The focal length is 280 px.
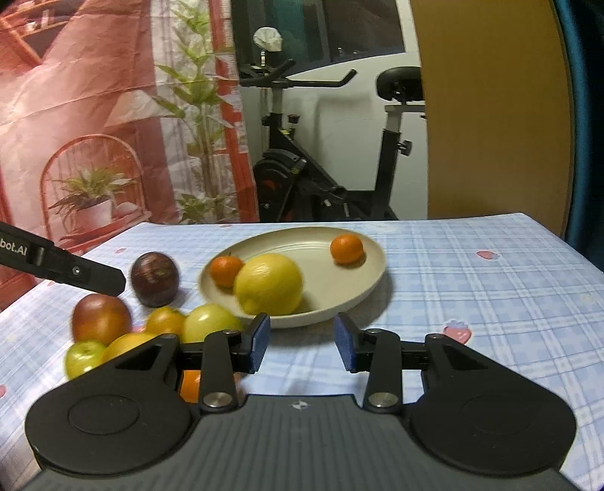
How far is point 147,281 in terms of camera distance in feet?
0.861

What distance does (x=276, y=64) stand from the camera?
1520mm

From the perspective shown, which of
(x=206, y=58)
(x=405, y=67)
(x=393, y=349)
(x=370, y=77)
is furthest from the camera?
(x=370, y=77)

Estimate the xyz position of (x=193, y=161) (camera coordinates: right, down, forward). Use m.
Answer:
(-0.425, -0.358, 1.060)

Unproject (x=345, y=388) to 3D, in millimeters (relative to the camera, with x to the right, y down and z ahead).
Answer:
(31, 92, 170)

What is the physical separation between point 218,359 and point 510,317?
0.799 feet

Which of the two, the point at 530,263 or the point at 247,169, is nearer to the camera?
the point at 530,263

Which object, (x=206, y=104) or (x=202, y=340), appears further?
(x=206, y=104)

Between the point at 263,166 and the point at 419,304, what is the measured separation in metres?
1.215

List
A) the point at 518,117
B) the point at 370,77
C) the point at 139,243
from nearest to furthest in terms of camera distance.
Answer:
the point at 518,117, the point at 139,243, the point at 370,77

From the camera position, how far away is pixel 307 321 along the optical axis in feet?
0.700

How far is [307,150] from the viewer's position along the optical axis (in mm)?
1497

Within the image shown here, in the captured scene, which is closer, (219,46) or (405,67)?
(405,67)

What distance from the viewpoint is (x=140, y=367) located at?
0.229 feet

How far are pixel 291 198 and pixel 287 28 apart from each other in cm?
120.9

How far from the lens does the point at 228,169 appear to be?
1186 mm

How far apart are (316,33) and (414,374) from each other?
5.819 feet

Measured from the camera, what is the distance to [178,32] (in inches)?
32.67

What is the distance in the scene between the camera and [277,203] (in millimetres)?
1358

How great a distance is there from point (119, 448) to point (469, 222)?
498mm

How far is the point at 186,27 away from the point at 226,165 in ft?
2.198

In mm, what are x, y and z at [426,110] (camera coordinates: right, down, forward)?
(261, -283, 484)

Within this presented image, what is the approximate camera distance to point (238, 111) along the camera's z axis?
3.758 ft
